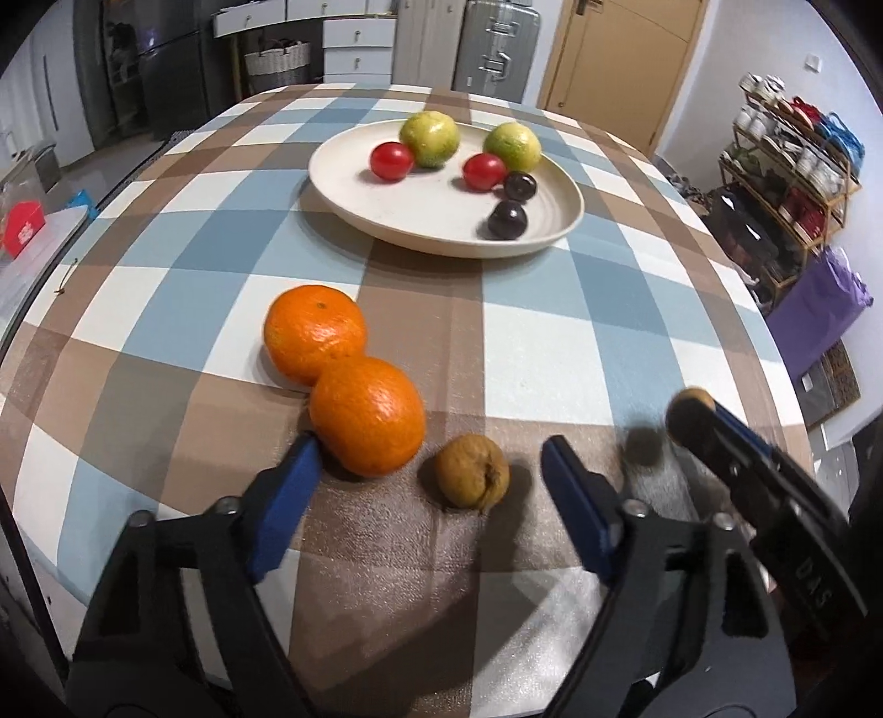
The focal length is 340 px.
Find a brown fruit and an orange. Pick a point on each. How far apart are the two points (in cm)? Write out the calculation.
Brown fruit: at (470, 464), depth ≈ 10.4 cm
Orange: at (366, 410), depth ≈ 9.7 cm
Offset in the image plane ≈ 3.7 cm
Depth offset = 10.4 - 9.7 = 0.7 cm
Distance = √(offset in the image plane² + depth offset²) = √(3.7² + 0.7²) = 3.8 cm
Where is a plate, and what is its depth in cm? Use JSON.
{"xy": [427, 212], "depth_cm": 21.4}
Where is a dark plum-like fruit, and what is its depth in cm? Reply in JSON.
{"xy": [507, 222], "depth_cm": 19.2}
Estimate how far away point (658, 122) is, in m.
1.590
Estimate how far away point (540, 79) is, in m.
1.549
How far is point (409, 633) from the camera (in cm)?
8.7
